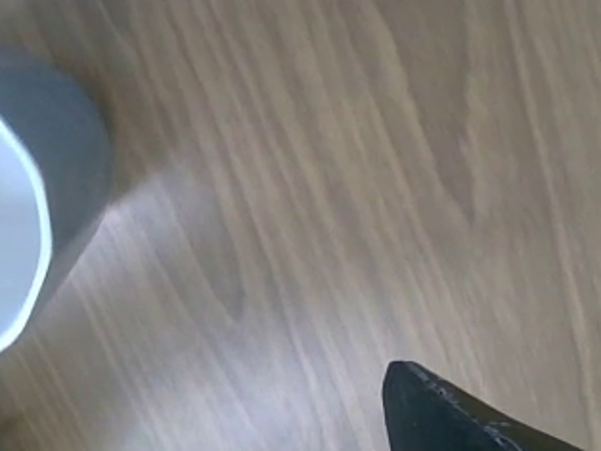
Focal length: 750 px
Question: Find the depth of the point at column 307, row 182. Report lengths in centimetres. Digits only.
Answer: 28.0

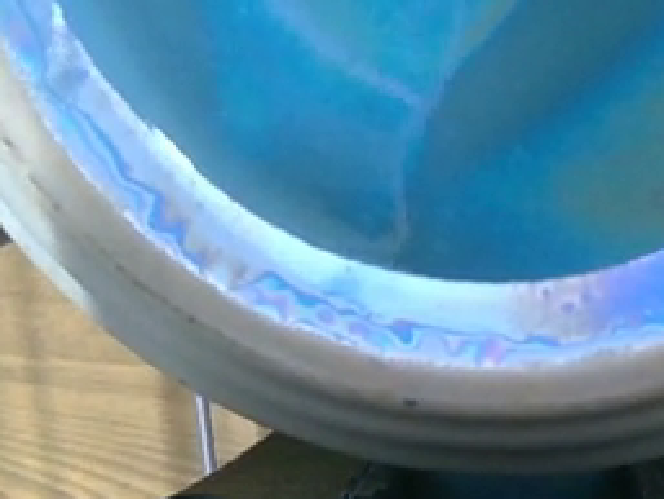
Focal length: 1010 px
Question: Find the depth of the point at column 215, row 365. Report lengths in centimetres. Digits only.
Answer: 7.7

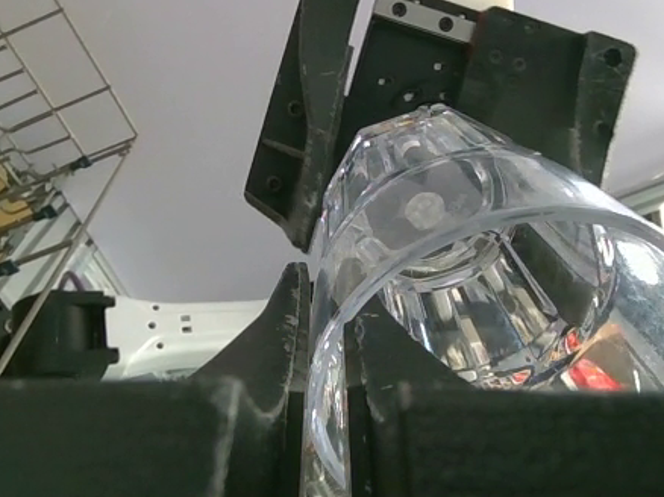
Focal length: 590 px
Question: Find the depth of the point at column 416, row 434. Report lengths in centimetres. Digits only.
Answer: 3.3

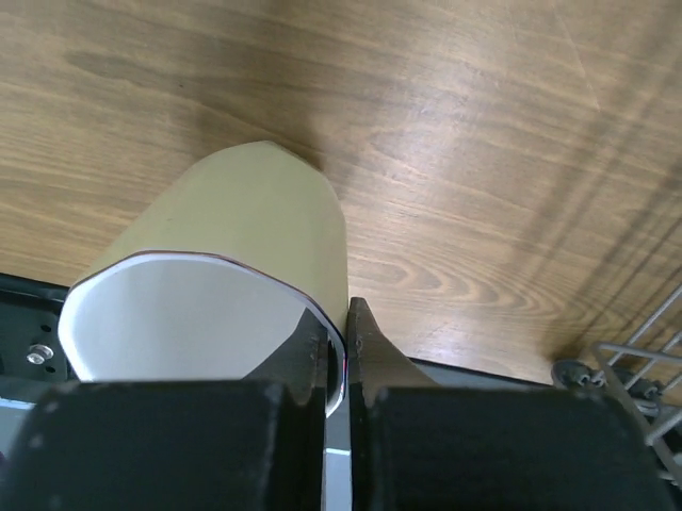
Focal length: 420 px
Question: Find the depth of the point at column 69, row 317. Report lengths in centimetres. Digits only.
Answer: 10.9

